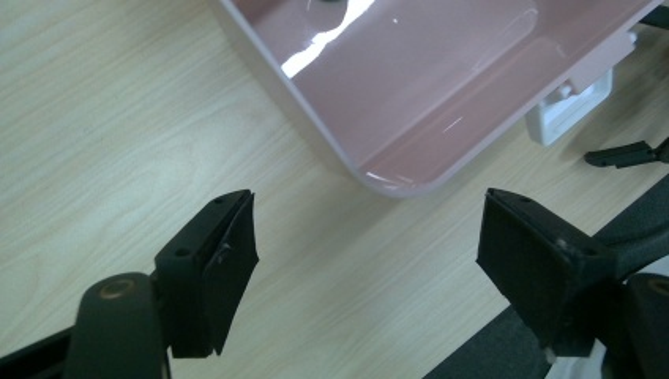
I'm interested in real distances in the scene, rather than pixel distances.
Input: What is the direct line distance between point column 283, row 117 and point column 493, row 196?
Output: 0.178 m.
Input: What is the direct line distance between point column 286, row 133 and point column 205, row 315?
Output: 0.188 m.
Input: What is the direct line distance between point column 639, row 266 and point column 617, row 195?
Output: 0.139 m.
Input: What's the depth of point column 617, row 195 in this frame?
Output: 0.291 m.
Input: More than 0.3 m between the camera and point column 639, row 266? Write 1 for yes and 0 for no.
Output: 1
Input: Does the gap between the lens and point column 205, row 315 exceed 0.03 m? Write 1 for yes and 0 for no.
Output: 1
Input: Judging by depth only, is point column 493, row 196 nearer to the viewer than point column 283, row 117? Write 1 for yes and 0 for no.
Output: 1
Input: What's the depth to point column 237, row 172?
Output: 0.243 m.
